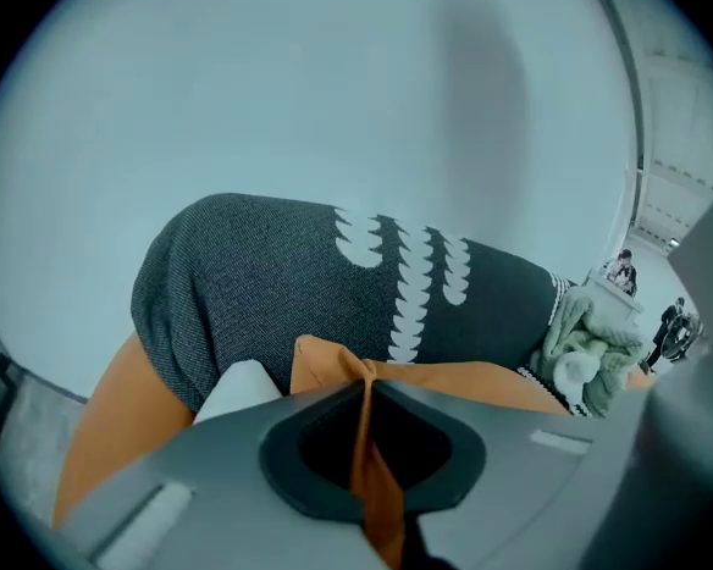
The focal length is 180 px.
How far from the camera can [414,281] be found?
181mm

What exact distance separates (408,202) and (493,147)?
0.608 feet

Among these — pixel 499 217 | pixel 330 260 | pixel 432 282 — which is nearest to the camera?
pixel 330 260

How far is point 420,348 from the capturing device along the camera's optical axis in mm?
195

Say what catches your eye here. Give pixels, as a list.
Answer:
- orange fabric (370, 472)

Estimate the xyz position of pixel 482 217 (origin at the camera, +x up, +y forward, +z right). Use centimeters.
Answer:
(11.8, 26.9, 21.5)

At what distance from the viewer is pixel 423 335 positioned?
192mm

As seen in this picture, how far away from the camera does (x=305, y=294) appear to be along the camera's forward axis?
15.2 centimetres

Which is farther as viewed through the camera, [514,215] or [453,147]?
[514,215]

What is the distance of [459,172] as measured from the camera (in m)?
0.22

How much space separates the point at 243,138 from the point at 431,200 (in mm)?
241

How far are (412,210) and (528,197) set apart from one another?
0.29m

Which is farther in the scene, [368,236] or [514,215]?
[514,215]

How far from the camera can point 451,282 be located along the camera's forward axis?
0.20 meters

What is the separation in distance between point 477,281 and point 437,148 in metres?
0.18

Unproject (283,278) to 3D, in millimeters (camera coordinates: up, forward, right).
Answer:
(5, 145, -59)

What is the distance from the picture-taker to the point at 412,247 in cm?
18.1

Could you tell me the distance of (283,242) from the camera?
0.14 m
